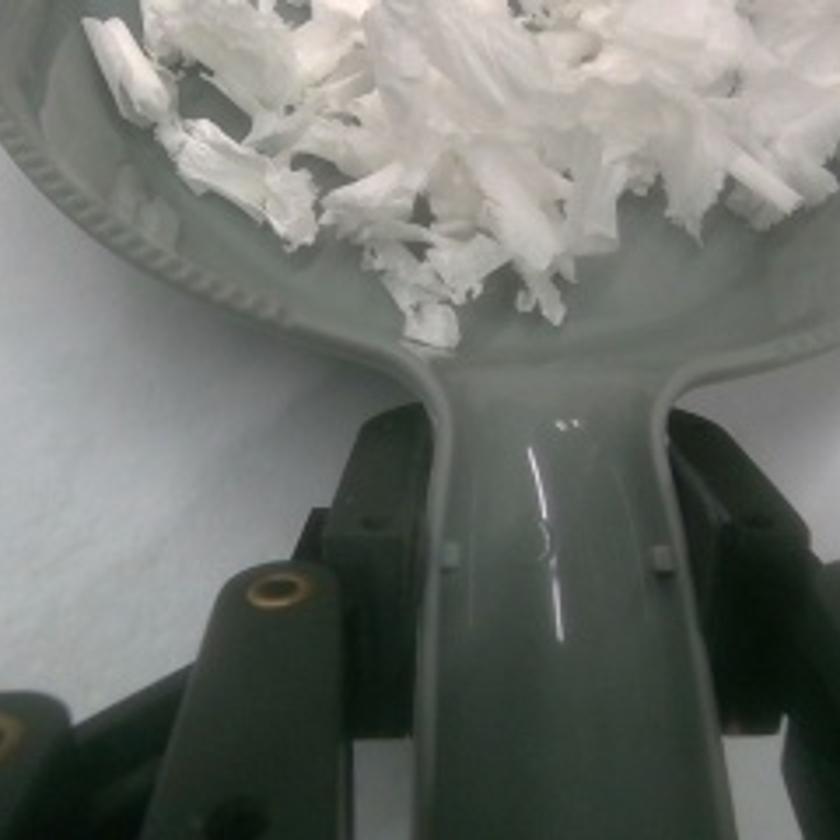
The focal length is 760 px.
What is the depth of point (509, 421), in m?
0.10
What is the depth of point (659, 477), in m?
0.09
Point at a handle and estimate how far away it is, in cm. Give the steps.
Location: (568, 729)
Edge pixels: (425, 603), (691, 603)
Span in the image = 691 - 425 = 266 px
Physical span ≈ 2.7 cm
Distance from the camera = focal length * physical span / span in the image = 760 * 2.7 / 266 = 7.7 cm
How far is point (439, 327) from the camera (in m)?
0.12
